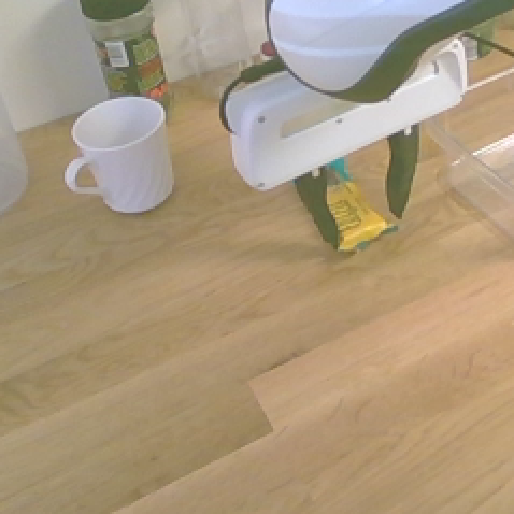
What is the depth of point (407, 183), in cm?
72.2
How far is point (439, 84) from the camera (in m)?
0.676
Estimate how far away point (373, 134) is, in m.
0.662
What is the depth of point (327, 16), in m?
0.434
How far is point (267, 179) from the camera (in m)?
0.627
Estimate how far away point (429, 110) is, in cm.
68.3
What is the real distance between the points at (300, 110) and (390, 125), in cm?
8.7
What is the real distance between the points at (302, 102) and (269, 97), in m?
0.025
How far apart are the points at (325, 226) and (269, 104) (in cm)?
14.2
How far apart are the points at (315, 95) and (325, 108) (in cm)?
1.9
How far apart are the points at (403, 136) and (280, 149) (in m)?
0.118
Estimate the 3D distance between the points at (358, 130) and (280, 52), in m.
0.190
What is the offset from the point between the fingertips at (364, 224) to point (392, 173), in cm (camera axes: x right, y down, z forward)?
2.4, -4.5, -0.4
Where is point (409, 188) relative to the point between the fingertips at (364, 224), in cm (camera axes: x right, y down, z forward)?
3.9, -3.2, -0.9
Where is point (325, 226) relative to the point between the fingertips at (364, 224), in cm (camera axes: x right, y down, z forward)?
-3.2, -0.2, -4.1
